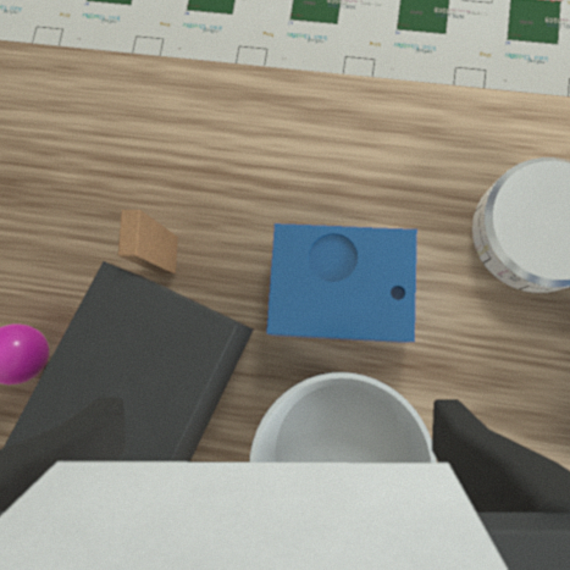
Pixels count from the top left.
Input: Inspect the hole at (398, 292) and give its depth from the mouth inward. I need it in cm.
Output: 0.7 cm
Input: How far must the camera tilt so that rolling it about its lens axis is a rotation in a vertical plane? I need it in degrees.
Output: 80 deg
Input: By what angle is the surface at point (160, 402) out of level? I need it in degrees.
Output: 0 deg
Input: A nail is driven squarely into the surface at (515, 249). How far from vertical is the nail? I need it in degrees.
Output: 0 deg
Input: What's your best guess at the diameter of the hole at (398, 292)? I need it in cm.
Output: 0.9 cm
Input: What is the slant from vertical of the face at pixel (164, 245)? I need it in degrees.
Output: 0 deg
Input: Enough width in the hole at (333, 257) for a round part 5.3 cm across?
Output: nope
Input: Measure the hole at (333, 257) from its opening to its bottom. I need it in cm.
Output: 0.4 cm
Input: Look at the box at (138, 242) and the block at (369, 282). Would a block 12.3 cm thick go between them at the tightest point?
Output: nope
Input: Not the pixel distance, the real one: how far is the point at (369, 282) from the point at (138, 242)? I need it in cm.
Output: 13.9 cm
